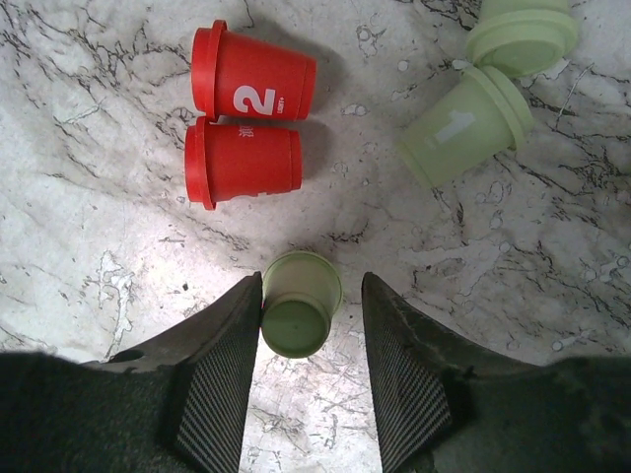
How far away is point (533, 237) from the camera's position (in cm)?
17.0

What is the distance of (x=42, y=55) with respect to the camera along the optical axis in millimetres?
166

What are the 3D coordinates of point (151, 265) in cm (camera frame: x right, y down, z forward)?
(-7.7, 1.2, 17.9)

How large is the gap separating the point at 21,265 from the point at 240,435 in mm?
149

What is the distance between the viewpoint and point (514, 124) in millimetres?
131

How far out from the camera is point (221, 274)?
17.9cm

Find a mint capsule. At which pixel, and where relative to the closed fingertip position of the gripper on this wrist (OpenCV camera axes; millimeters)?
[299, 307], offset (0, 5, -19)

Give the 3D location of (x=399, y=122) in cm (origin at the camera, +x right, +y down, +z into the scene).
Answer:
(3.5, -5.0, 16.5)

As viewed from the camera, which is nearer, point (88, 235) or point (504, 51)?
point (504, 51)

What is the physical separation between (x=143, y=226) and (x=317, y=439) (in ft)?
0.435

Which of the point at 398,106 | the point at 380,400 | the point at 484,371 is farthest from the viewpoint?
the point at 398,106

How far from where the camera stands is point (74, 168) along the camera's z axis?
17.4cm

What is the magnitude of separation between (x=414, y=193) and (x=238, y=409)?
0.114m

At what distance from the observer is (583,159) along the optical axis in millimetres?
164

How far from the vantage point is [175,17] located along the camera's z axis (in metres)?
0.161

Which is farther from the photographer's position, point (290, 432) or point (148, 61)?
point (290, 432)

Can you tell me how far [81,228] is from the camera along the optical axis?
178mm

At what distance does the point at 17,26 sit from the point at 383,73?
0.517 feet
